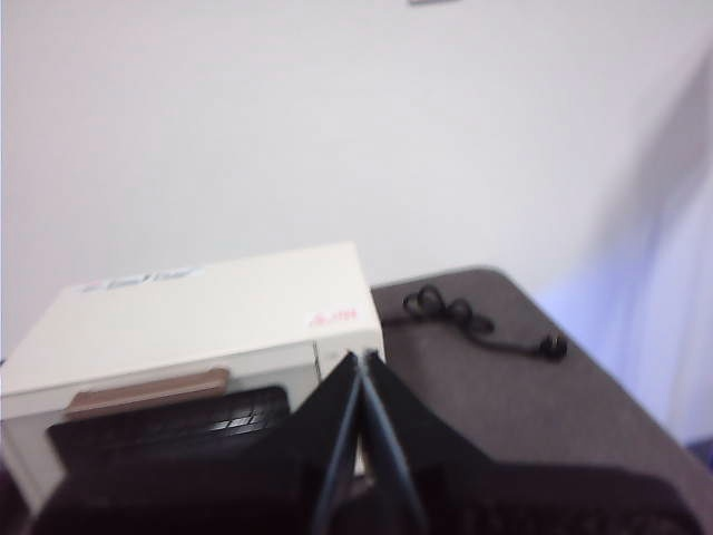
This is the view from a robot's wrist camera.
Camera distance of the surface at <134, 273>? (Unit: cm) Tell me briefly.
The surface at <134, 273> sits 85.5 cm from the camera.
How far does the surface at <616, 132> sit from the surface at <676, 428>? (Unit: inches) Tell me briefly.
Measured in 3D, the distance from the surface at <676, 428> to the surface at <616, 132> is 36.0 in.
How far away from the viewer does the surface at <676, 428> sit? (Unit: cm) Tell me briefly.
The estimated depth of the surface at <676, 428> from the camera is 138.1 cm.
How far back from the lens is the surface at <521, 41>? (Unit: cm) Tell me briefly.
The depth of the surface at <521, 41> is 82.4 cm.
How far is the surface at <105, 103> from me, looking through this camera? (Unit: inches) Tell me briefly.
The surface at <105, 103> sits 28.9 in from the camera.
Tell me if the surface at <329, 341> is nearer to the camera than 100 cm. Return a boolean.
true
